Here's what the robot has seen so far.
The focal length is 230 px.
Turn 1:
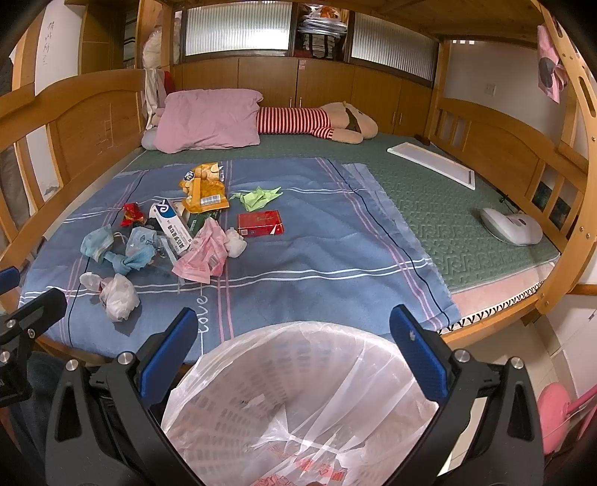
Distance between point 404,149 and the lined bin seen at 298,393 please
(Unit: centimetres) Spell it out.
one hundred twenty-seven centimetres
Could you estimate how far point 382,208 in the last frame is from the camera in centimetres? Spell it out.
fifty-eight centimetres
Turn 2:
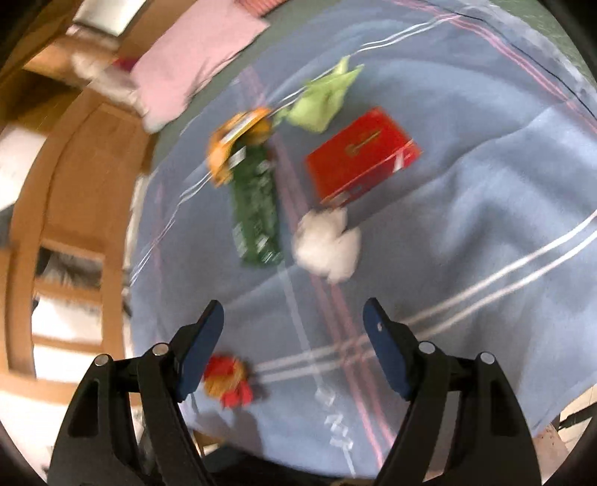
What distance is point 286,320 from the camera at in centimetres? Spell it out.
twenty-one centimetres
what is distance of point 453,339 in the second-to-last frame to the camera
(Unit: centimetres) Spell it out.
thirty-three centimetres
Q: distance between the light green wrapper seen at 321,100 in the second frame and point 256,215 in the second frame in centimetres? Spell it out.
thirteen centimetres
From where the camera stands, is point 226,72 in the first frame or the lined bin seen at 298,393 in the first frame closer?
the lined bin seen at 298,393 in the first frame
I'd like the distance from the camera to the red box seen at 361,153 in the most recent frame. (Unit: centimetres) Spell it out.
seventeen centimetres
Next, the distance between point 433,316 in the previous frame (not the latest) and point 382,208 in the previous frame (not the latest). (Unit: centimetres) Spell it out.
thirty-three centimetres
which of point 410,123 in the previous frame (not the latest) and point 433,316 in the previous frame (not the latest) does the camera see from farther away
point 410,123 in the previous frame (not the latest)
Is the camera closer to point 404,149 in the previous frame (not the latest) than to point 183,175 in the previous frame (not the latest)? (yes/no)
no
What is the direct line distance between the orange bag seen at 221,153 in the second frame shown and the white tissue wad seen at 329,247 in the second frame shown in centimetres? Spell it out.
fifteen centimetres
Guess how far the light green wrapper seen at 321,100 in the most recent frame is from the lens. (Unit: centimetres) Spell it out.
twenty centimetres
